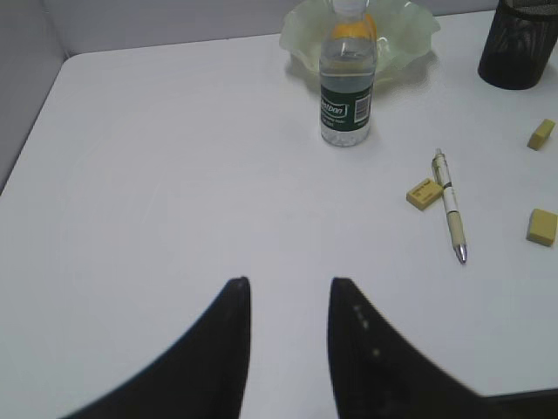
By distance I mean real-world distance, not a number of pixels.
Euclidean the spot at (334, 161)–the spot at (281, 273):
16 centimeters
the spot at (547, 106) z-depth:
53 centimeters
range to the spot at (334, 161):
49 centimeters
the spot at (448, 88) to the spot at (547, 106) dist:
12 centimeters
